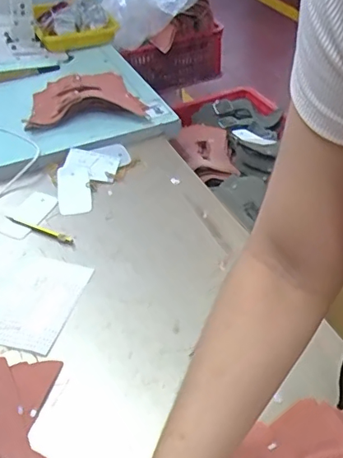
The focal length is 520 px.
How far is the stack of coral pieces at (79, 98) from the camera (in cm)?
102.9
